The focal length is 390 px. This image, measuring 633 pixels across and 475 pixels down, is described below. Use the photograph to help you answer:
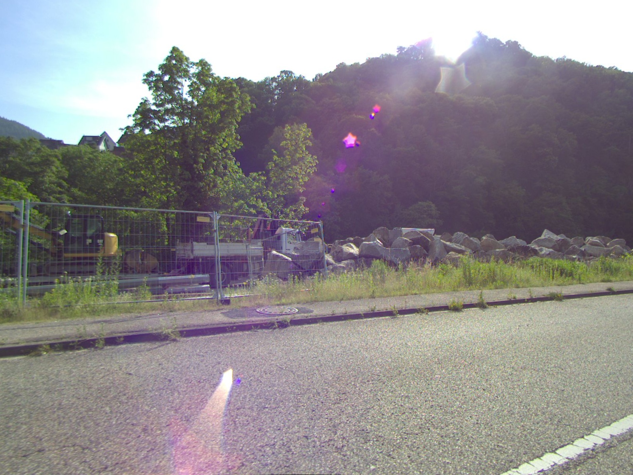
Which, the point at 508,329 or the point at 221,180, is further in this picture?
the point at 221,180

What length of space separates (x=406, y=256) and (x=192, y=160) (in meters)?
18.3

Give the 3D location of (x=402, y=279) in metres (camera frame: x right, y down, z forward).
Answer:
(2.62, 1.23, 11.91)

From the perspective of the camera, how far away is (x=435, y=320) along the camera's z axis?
23.6 ft

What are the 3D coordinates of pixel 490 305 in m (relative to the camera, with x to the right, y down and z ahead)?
(3.97, 1.49, 9.03)

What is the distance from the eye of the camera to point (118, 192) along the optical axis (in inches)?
1021

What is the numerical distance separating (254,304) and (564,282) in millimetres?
11467

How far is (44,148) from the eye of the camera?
54906 mm

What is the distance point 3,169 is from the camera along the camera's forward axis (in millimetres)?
52112

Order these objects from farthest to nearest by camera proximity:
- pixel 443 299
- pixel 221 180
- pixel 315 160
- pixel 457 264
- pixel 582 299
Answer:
1. pixel 315 160
2. pixel 221 180
3. pixel 457 264
4. pixel 582 299
5. pixel 443 299

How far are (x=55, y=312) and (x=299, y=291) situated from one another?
188 inches

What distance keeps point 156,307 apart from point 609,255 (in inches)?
932

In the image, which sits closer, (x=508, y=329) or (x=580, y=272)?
(x=508, y=329)

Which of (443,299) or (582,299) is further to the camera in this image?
(582,299)

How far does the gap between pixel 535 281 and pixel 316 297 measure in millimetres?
8530

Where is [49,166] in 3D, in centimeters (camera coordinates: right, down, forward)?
(-3578, -909, 5110)

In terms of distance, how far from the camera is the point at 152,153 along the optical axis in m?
28.4

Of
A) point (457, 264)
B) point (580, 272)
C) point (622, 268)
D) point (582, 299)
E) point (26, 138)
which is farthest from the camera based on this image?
point (26, 138)

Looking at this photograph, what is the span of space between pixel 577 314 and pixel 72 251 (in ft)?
58.0

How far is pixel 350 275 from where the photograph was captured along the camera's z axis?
11251 millimetres

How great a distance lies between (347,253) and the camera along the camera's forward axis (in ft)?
45.1

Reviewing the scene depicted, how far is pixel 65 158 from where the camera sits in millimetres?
63195

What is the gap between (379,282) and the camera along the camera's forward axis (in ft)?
36.3
